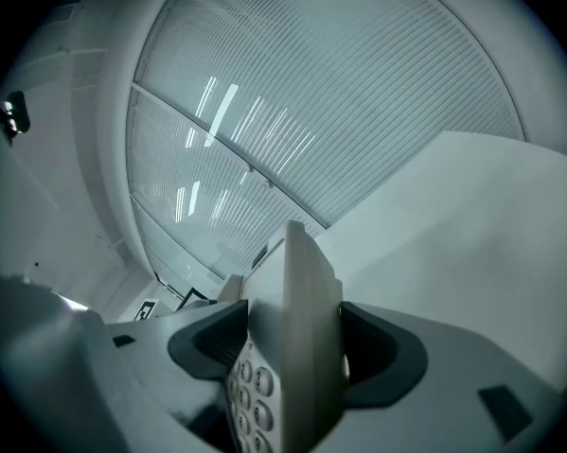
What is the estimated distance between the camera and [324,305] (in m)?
0.074

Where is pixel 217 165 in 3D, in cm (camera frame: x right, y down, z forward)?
(-32.6, -30.1, 64.0)

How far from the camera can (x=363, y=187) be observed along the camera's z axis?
0.496 m

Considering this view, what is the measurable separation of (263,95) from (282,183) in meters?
0.362

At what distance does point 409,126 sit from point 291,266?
60.4cm

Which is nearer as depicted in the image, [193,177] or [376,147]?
[376,147]

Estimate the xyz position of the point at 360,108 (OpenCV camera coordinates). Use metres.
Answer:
(0.249, -0.395, 0.357)

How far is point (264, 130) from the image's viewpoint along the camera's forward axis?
0.501 m

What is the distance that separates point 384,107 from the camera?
324 mm

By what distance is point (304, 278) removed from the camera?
0.072m

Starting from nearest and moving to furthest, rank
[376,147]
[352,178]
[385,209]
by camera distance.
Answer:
1. [385,209]
2. [376,147]
3. [352,178]

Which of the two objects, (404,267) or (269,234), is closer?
(404,267)

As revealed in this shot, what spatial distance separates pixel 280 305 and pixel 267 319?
0.053 feet

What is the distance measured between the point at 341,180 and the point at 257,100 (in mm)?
448

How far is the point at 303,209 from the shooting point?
0.604 m

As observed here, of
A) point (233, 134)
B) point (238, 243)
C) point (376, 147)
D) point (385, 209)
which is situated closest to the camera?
point (385, 209)

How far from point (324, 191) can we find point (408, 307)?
491mm

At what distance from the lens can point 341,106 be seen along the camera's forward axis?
37.6cm

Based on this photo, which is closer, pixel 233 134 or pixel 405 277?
pixel 405 277

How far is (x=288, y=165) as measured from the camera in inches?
21.76

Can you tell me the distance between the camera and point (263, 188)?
63.1 centimetres

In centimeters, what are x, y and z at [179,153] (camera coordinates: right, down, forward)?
(-60.1, -41.7, 67.4)

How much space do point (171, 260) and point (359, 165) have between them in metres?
2.201
